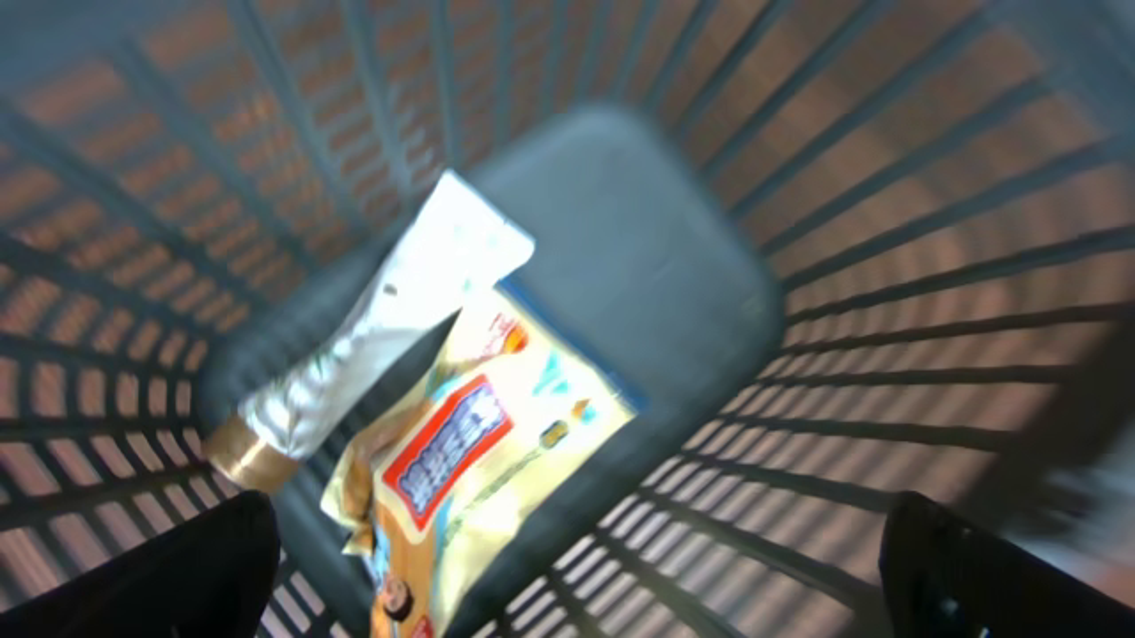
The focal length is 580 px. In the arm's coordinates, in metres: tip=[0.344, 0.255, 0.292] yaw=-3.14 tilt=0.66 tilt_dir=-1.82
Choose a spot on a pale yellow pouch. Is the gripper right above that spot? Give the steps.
Pale yellow pouch: at (454, 463)
Spot straight below the gripper: (485, 450)
Gap right in the image ≈ -0.017 m
Gap up in the image ≈ -0.008 m
Image right, in the arm's axes = (cos(yaw), sin(yaw)) = (cos(-3.14), sin(-3.14)) = (-1.000, -0.002)
Image up, in the arm's axes = (-sin(yaw), cos(yaw)) = (0.002, -1.000)
Move = gap right * image right + gap up * image up = -0.017 * (-1.000, -0.002) + (-0.008) * (0.002, -1.000) = (0.017, 0.008) m
New position = tip + move = (0.344, 0.255) + (0.017, 0.008) = (0.361, 0.263) m
Distance to move = sqrt(0.017^2 + 0.008^2) = 0.019 m
Lined up (within 0.02 m)? 0.019 < 0.02, so yes
